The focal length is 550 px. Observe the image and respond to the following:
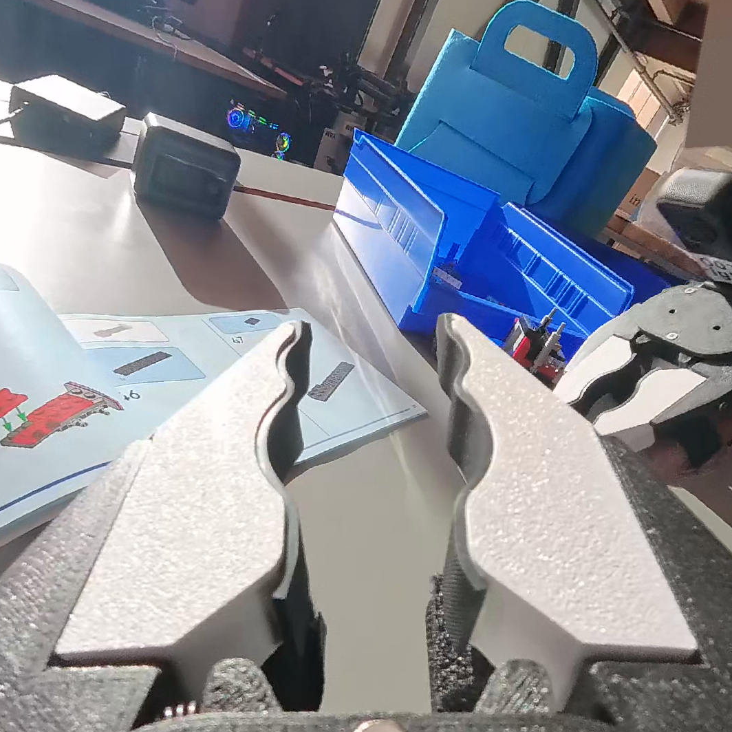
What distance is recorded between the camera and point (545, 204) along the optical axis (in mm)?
799

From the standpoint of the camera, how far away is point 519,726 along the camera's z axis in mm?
51

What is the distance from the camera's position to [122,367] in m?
0.263

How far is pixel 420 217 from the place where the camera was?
1.498ft

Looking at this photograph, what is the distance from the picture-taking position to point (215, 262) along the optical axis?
0.425m

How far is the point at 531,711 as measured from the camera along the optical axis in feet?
0.181

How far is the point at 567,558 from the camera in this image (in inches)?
2.82

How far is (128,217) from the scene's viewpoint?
0.424 metres

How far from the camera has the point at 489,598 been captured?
6.8 cm
